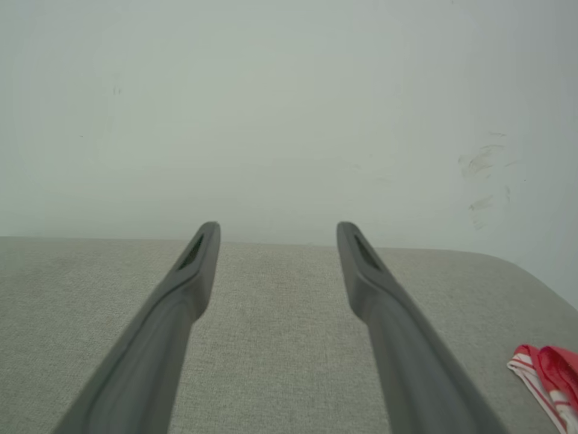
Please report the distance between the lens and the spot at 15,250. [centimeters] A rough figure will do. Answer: 47
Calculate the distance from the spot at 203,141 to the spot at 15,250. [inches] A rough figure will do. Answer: 15
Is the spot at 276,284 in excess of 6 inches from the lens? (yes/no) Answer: Yes.
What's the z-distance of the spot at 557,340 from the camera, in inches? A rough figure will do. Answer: 12
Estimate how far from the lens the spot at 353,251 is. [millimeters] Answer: 93
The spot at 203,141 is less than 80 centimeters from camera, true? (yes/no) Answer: Yes.
